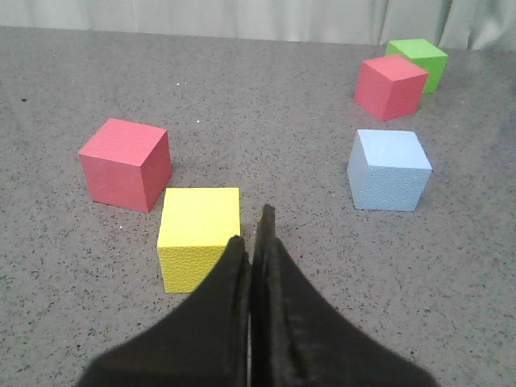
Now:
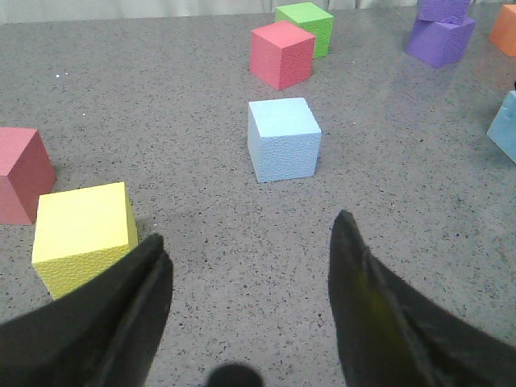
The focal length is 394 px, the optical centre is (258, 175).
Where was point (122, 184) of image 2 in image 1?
[236, 189]
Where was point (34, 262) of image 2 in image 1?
[159, 246]
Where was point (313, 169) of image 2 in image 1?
[414, 204]
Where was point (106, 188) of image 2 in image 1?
[223, 191]
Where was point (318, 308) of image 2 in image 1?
[410, 345]
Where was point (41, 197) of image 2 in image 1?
[167, 190]
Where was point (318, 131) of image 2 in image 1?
[428, 167]
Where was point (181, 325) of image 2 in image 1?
hidden
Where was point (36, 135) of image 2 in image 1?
[165, 135]
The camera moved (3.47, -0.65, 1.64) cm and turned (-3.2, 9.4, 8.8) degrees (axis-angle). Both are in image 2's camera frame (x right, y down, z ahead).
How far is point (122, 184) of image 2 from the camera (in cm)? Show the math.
In image 1: (236, 189)
Lens distortion: small
Without the rotation = (236, 189) rotated by (3.2, -9.4, -8.8) degrees = (171, 175)
Parallax in x = 171 - 122 = 49 px
Pixels from centre = 171 - 258 = -87 px
Depth = (focal length · move right - pixels from centre · move ahead) / parallax = (394 · 3.47 - (-87) · 1.64) / 49 = (1367.18 - (-142.68)) / 49 = 1509.86 / 49 = 30.8 cm
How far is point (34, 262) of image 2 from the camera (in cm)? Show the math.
In image 1: (159, 246)
Lens distortion: small
Without the rotation = (159, 246) rotated by (3.2, -9.4, -8.8) degrees = (99, 247)
Parallax in x = 99 - 34 = 65 px
Pixels from centre = 99 - 258 = -159 px
Depth = (focal length · move right - pixels from centre · move ahead) / parallax = (394 · 3.47 - (-159) · 1.64) / 65 = (1367.18 - (-260.76)) / 65 = 1627.94 / 65 = 25.0 cm
